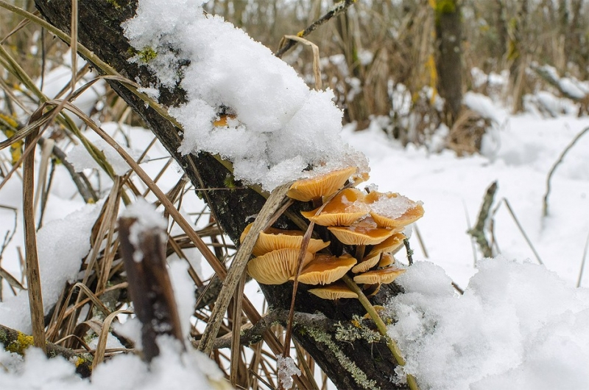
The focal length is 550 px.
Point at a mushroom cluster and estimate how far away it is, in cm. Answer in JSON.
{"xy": [344, 226], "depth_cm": 30.4}
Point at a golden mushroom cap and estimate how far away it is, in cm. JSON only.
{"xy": [282, 240], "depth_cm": 29.2}
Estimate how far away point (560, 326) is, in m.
0.29
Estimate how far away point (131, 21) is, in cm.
31.4
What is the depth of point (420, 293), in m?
0.33
